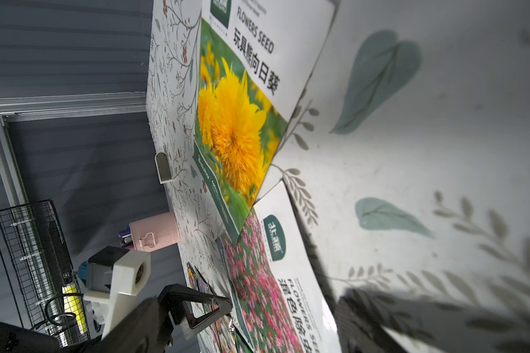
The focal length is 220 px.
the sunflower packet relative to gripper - 0.4 centimetres right, 10.1 centimetres up and 5.8 centimetres forward
